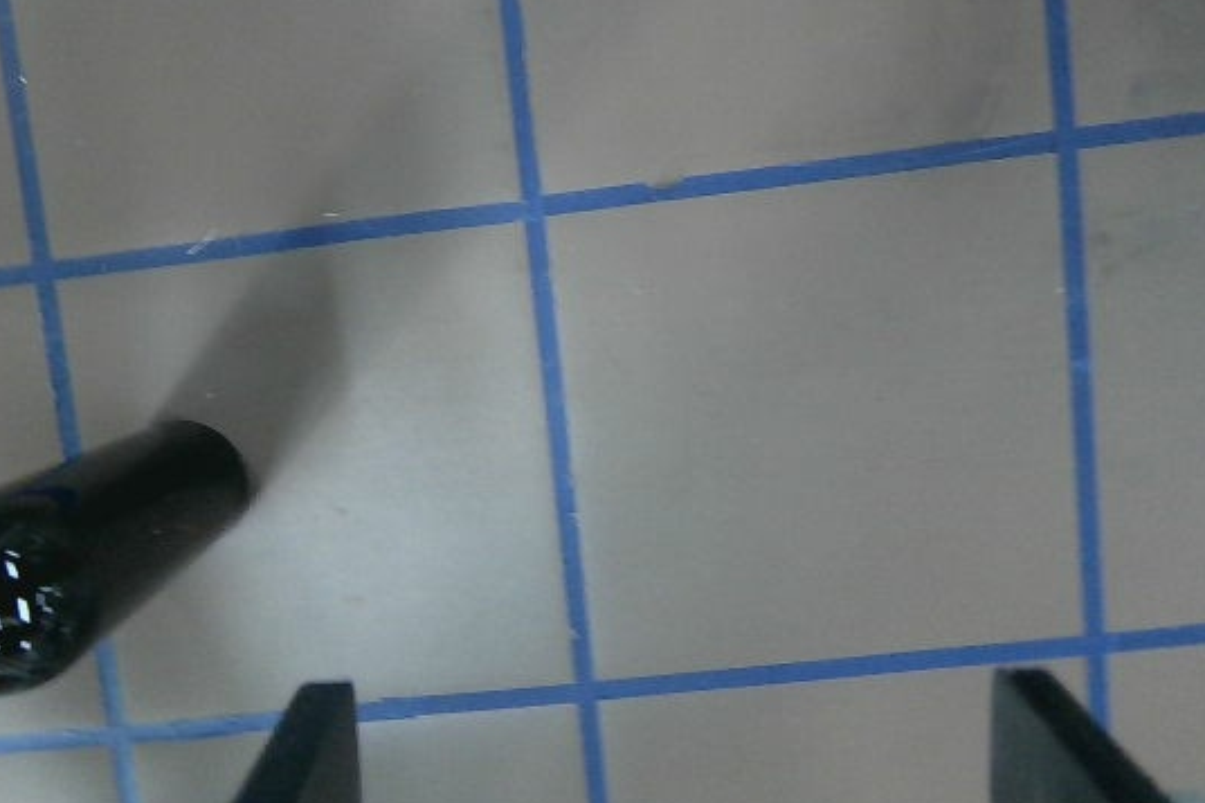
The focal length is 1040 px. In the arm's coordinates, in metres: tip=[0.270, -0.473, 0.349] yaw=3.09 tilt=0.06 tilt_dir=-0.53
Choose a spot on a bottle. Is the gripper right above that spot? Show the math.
Bottle: at (16, 576)
Spot straight below the gripper: (653, 383)
Error right in the image ≈ -0.213 m
Error up in the image ≈ -0.038 m
Image right, in the arm's axes = (cos(yaw), sin(yaw)) = (cos(3.09), sin(3.09)) = (-0.999, 0.052)
Image up, in the arm's axes = (-sin(yaw), cos(yaw)) = (-0.052, -0.999)
Move = error right × image right + error up × image up = -0.213 × (-0.999, 0.052) + (-0.038) × (-0.052, -0.999) = (0.215, 0.027) m
Target = tip + move = (0.270, -0.473) + (0.215, 0.027) = (0.485, -0.446) m
Distance to move = √(0.215² + 0.027²) = 0.217 m
Lined up (within 0.02 m)? 0.217 ≥ 0.02, so no
